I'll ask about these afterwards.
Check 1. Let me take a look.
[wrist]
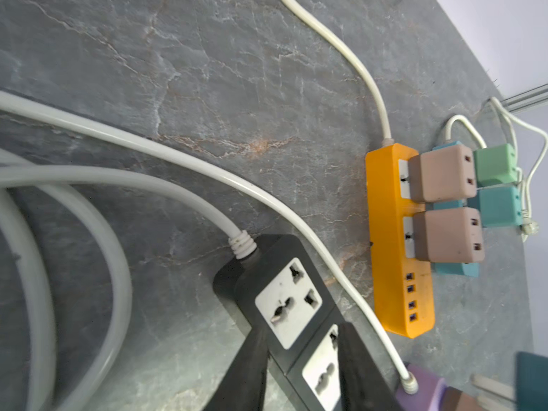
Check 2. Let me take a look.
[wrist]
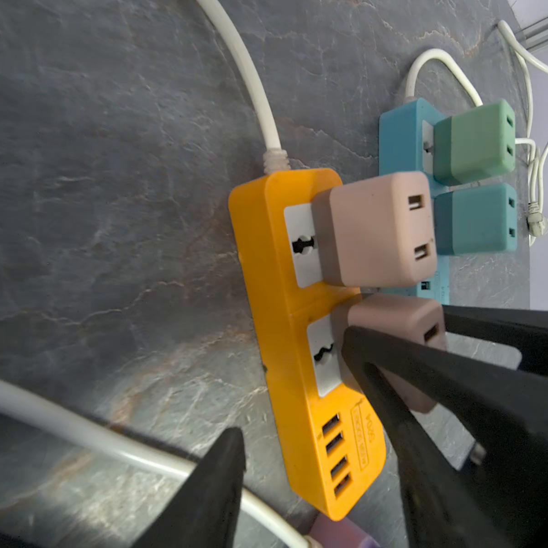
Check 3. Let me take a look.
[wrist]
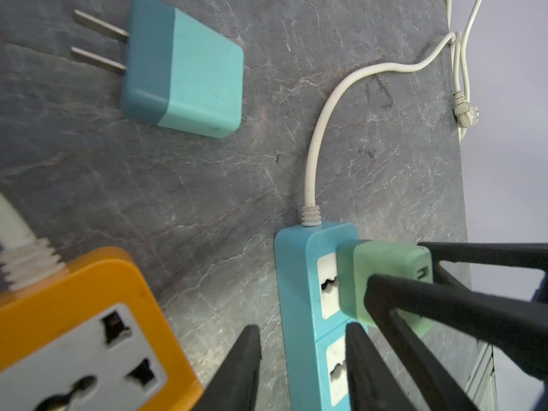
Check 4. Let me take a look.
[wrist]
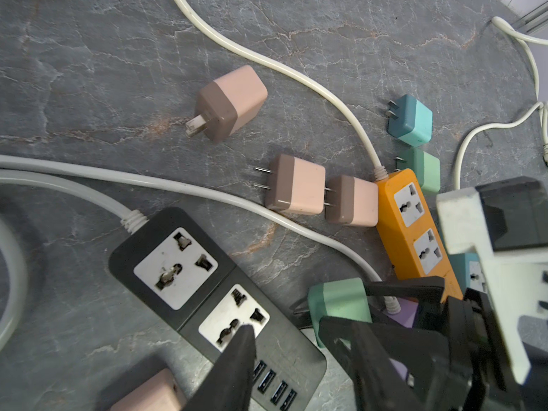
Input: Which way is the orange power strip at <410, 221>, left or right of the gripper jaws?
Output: right
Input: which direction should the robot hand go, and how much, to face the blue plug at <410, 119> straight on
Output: right 12.8cm / up 4.5cm
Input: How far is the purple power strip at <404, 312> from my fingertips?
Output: about 17.9cm
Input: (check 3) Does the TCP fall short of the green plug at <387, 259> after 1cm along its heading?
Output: yep
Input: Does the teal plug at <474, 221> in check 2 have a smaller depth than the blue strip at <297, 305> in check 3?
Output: nope
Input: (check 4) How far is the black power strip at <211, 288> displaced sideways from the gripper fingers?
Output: left 5.4cm
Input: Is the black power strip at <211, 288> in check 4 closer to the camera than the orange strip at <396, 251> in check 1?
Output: yep
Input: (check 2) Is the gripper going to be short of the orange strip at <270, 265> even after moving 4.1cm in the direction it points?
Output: yep
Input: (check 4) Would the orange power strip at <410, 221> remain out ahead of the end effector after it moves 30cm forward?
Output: nope
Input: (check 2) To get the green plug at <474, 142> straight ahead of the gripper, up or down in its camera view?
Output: up
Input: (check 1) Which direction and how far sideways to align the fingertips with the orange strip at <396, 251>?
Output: right 8.6cm
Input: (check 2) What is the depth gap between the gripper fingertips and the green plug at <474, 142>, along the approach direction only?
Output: about 15.1cm
